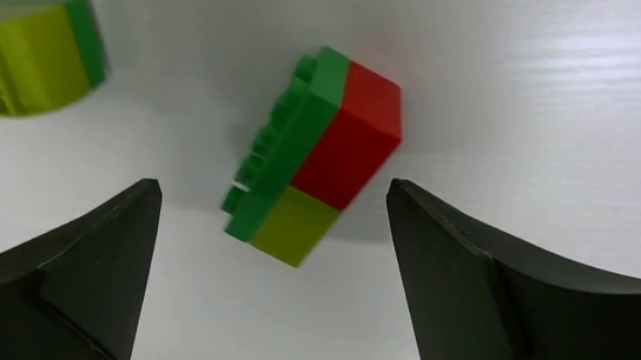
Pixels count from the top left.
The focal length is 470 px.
Moving straight along its axis, the tool tip reaches the level of the lime-and-green brick seen at (78, 4) after 0.045 m.
Horizontally, the lime-and-green brick seen at (78, 4) is offset from the gripper to the left.
The distance from the fingertips to the lime brick seen at (301, 220) is 0.015 m.
The left-right offset of the green lego seen at (305, 108) with respect to the end effector is 0.009 m to the right.
